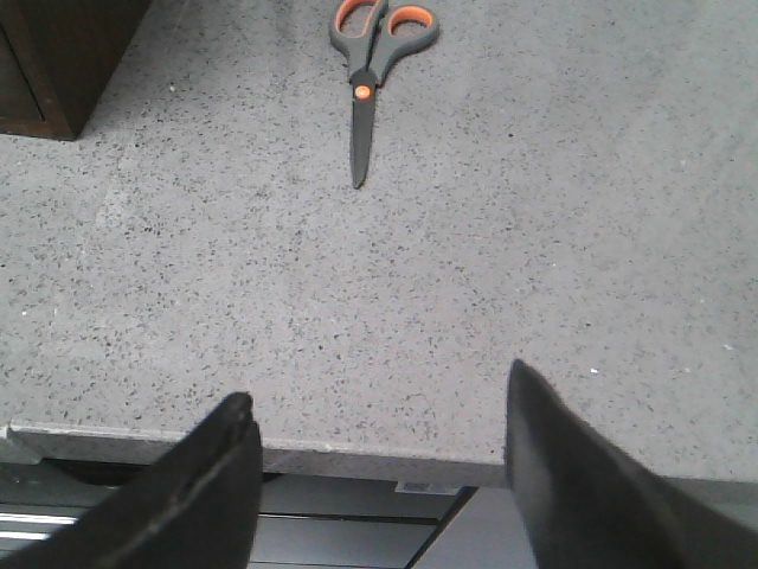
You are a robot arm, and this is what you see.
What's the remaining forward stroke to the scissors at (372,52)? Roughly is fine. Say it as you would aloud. thirty-five centimetres
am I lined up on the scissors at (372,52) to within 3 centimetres no
